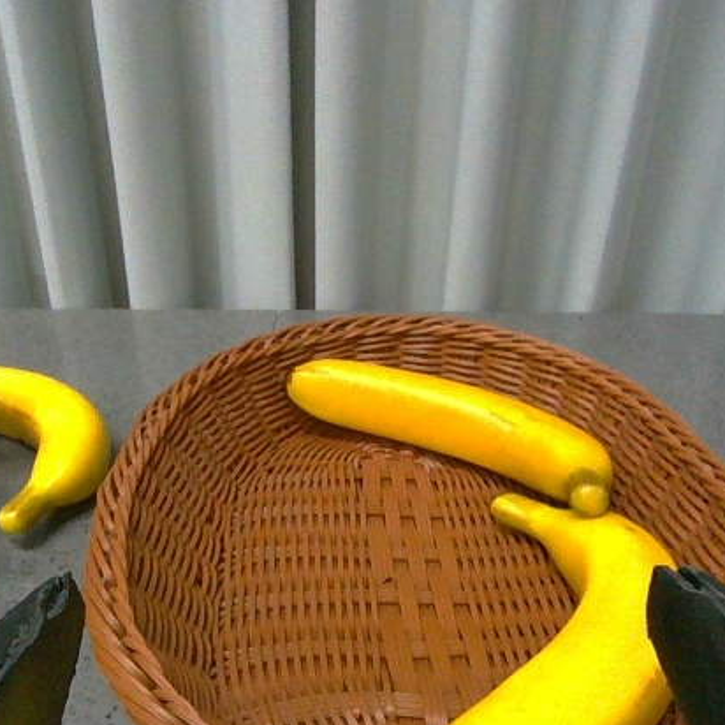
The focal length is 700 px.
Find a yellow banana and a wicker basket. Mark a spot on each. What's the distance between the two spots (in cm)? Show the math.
Yellow banana: at (481, 426), depth ≈ 37.0 cm
Wicker basket: at (308, 590), depth ≈ 31.3 cm
Gap across the image ≈ 11.8 cm
Depth gap = 37.0 − 31.3 = 5.7 cm
Distance = √(gap across the image² + depth gap²) = √(11.8² + 5.7²) = 13.1 cm
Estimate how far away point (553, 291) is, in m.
0.677
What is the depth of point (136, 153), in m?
0.600
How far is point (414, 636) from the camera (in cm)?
29.0
